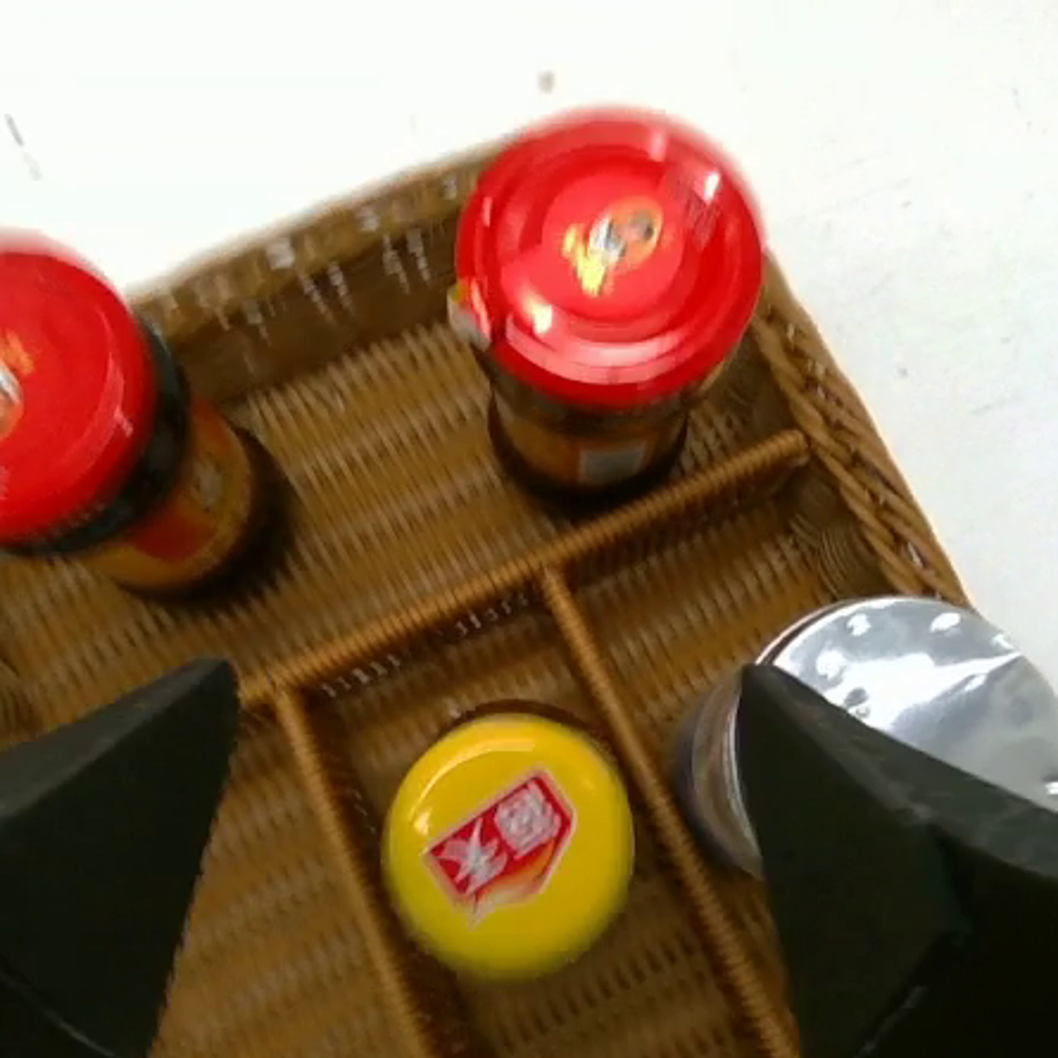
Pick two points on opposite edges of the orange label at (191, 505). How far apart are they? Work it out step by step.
Actual size: about 5.1 cm
Edge pixels: (138, 585), (238, 438)
Apparent size = sqrt((238 - 138)^2 + (585 - 438)^2) = 178 px
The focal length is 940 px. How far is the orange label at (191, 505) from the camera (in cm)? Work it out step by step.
Distance from the camera = focal length * actual size / apparent size = 940 * 5.1 / 178 = 26.9 cm
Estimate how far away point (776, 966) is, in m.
0.295
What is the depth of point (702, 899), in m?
0.252
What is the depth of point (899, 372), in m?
0.341
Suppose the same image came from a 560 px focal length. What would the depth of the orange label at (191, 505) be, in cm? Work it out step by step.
Distance from the camera = focal length * actual size / apparent size = 560 * 5.1 / 178 = 16.0 cm
